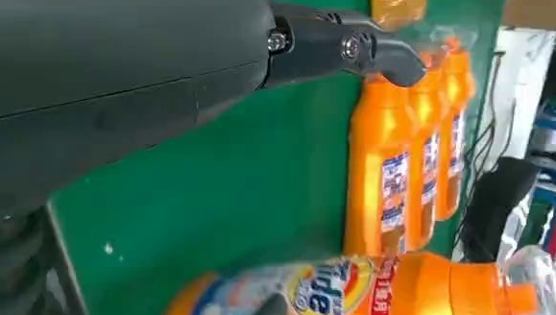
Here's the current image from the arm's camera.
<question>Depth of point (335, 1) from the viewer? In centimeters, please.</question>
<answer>Around 42.6 centimeters.</answer>
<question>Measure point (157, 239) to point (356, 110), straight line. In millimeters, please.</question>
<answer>About 273 millimeters, straight-line.</answer>
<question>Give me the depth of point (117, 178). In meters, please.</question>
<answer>Approximately 0.309 meters.</answer>
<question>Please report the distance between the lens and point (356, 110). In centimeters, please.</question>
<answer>That's 49.3 centimeters.</answer>
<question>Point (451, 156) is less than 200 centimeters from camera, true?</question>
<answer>yes</answer>
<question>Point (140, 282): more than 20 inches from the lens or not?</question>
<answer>no</answer>
